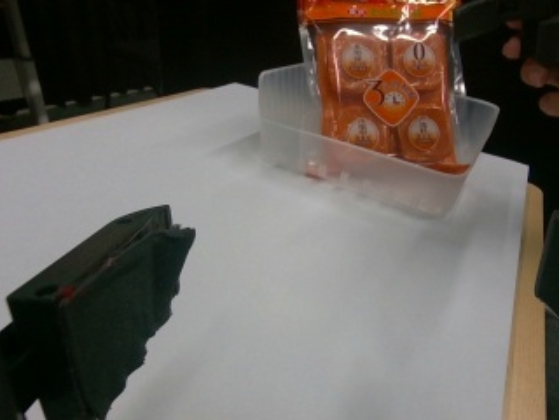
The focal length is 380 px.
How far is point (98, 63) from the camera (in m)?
2.21
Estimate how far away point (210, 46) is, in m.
1.45
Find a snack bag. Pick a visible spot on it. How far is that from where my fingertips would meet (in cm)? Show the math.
Where the fingertips would meet: at (355, 216), depth ≈ 11.2 cm
Snack bag: at (381, 55), depth ≈ 37.9 cm
Ahead = object depth - fingertip depth = 37.9 - 11.2 = 26.7 cm
Right of the fingertips ≈ 5.0 cm
Down from the fingertips ≈ -15.7 cm
Distance = sqrt(ahead^2 + right^2 + down^2) = sqrt(26.7^2 + 5.0^2 + (-15.7)^2) = 31.4 cm
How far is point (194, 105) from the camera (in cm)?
56.3
